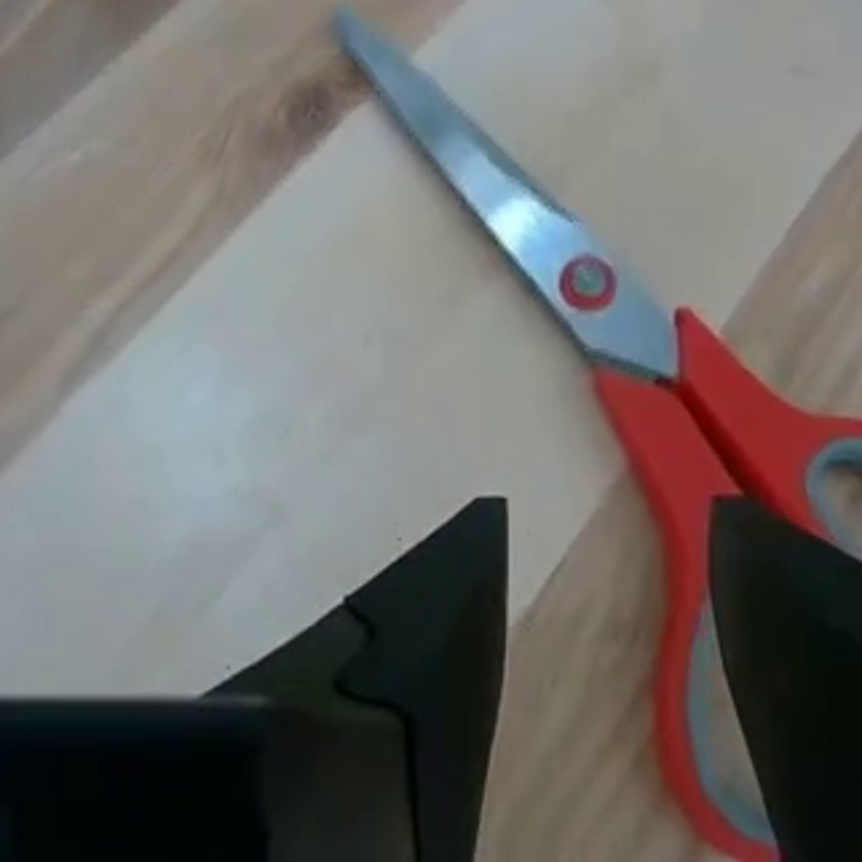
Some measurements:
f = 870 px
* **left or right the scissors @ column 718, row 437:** Right.
